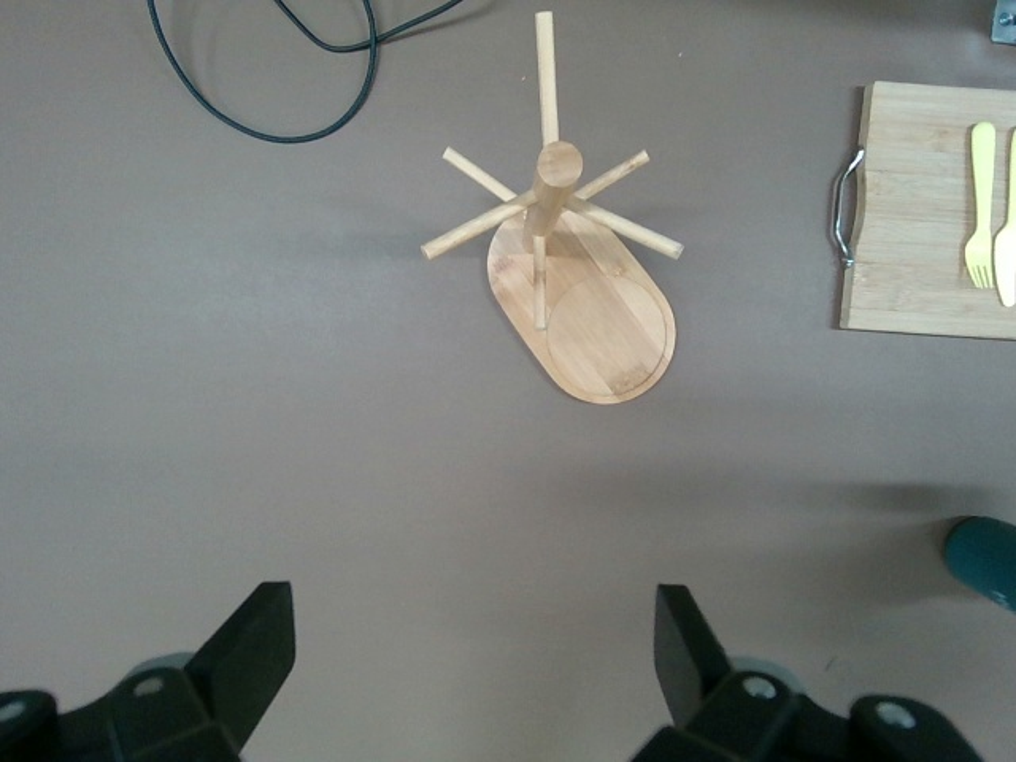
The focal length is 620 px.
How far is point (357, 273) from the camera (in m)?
0.608
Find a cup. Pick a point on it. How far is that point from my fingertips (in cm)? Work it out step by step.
Where the fingertips would meet: pixel (474, 620), depth ≈ 16.4 cm
Cup: pixel (985, 559), depth ≈ 59.4 cm
Ahead = object depth - fingertip depth = 59.4 - 16.4 = 43.0 cm
Right of the fingertips ≈ 47.0 cm
Down from the fingertips ≈ 10.5 cm
Total distance = sqrt(ahead^2 + right^2 + down^2) = sqrt(43.0^2 + 47.0^2 + 10.5^2) = 64.6 cm
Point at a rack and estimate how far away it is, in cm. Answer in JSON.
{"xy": [596, 304], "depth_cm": 60.7}
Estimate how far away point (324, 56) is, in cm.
58.9
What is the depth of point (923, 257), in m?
0.606
